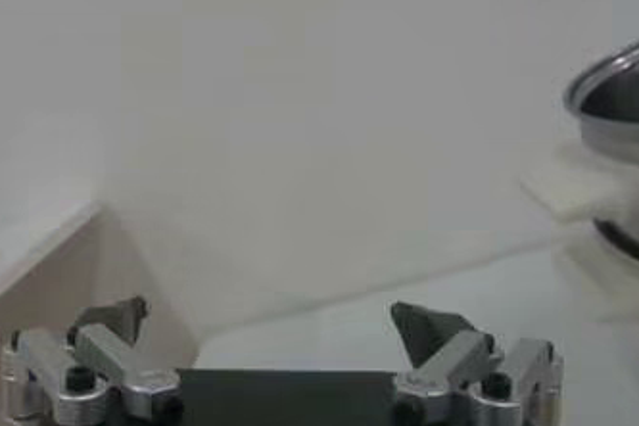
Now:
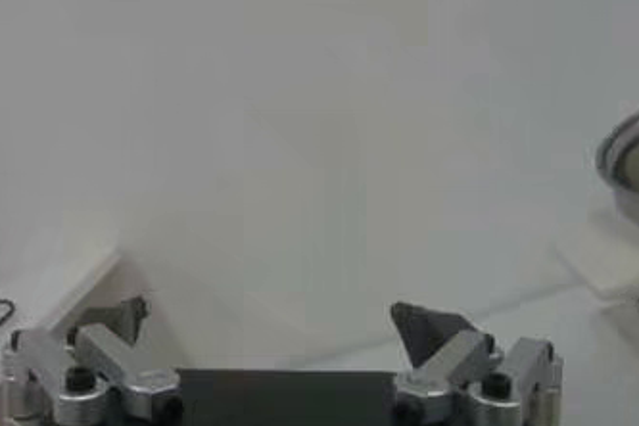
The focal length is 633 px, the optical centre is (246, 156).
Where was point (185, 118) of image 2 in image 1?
[166, 69]
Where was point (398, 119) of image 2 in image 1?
[379, 73]
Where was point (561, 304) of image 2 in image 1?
[535, 259]
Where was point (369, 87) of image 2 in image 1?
[351, 40]
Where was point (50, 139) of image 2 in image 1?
[32, 89]
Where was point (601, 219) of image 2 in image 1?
[565, 151]
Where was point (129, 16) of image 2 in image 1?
out of view
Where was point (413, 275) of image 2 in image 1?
[391, 230]
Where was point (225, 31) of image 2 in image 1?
out of view
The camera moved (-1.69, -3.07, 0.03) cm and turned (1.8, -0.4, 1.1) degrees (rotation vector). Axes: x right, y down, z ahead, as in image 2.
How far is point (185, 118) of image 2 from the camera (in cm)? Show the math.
Match in image 1: (166, 69)
Lens distortion: small
Without the rotation = (166, 69) rotated by (-1.8, 0.4, -1.1) degrees = (169, 91)
Parallax in y = 91 - 118 = -27 px
Pixels from centre = 91 - 156 = -65 px
Depth = (focal length * move down - pixels from centre * move ahead) / parallax = (633 * (-3.07) - (-65) * 0.03) / (-27) = (-1943.31 - (-1.95)) / (-27) = -1941.36 / (-27) = 71.9 cm
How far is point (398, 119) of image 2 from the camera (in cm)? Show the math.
Match in image 1: (379, 73)
Lens distortion: small
Without the rotation = (379, 73) rotated by (-1.8, 0.4, -1.1) degrees = (382, 90)
Parallax in y = 90 - 119 = -29 px
Pixels from centre = 90 - 156 = -66 px
Depth = (focal length * move down - pixels from centre * move ahead) / parallax = (633 * (-3.07) - (-66) * 0.03) / (-29) = (-1943.31 - (-1.98)) / (-29) = -1941.33 / (-29) = 66.9 cm
